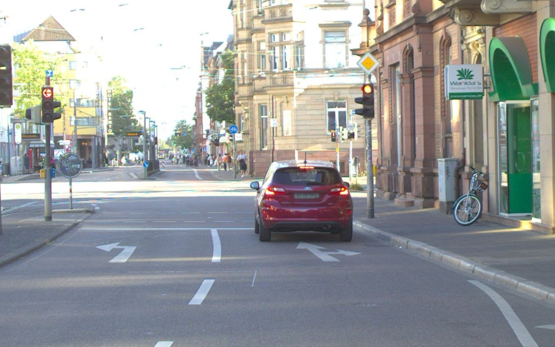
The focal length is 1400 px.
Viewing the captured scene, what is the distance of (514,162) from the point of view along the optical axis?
28.0 meters

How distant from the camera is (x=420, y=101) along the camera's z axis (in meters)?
37.9

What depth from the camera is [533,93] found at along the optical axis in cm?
2717

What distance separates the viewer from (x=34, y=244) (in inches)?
921

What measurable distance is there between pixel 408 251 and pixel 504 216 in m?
5.34

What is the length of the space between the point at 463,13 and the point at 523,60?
18.6 feet

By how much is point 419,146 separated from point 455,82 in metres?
4.08

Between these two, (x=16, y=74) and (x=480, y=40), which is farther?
(x=480, y=40)

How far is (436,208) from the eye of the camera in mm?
34940

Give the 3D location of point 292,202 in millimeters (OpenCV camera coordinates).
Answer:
(269, 513, 24713)

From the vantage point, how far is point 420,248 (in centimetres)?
2328

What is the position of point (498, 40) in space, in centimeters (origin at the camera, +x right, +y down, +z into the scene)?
(456, -271, 2869)

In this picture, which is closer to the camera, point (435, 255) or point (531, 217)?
point (435, 255)

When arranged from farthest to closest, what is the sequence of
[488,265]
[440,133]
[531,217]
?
[440,133] > [531,217] > [488,265]

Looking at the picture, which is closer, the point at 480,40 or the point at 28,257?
the point at 28,257

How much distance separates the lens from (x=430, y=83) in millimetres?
35679

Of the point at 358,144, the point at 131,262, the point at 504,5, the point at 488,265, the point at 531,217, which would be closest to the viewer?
the point at 488,265

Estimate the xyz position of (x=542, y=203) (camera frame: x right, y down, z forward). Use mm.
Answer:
(5173, 584, 27210)

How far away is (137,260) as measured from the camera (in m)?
20.5

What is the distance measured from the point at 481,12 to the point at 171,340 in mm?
16788

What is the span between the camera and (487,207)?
28.5m

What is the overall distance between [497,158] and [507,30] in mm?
2827

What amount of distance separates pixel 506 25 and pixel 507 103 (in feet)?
5.39
